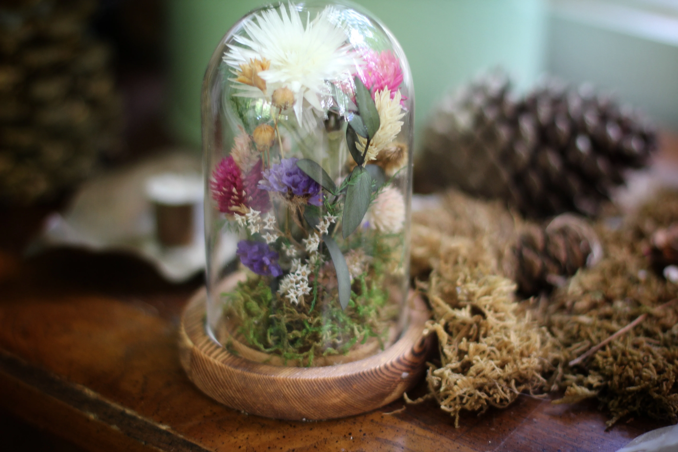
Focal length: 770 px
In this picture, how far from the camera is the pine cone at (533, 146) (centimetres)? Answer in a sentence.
The estimated depth of the pine cone at (533, 146) from the camera is 41.6 cm.

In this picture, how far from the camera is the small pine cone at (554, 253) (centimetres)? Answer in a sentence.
The estimated depth of the small pine cone at (554, 253) from the camera is 33.3 cm.

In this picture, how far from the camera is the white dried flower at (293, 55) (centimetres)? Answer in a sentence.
The estimated depth of the white dried flower at (293, 55) from the camera is 26.2 cm.

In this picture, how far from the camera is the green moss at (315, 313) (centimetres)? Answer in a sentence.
The estimated depth of the green moss at (315, 313) from the camera is 27.9 cm.

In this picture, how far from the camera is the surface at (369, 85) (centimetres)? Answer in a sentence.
The estimated depth of the surface at (369, 85) from the camera is 27.0 cm.

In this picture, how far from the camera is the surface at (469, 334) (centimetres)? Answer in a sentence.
The estimated depth of the surface at (469, 334) from the camera is 29.0 cm.

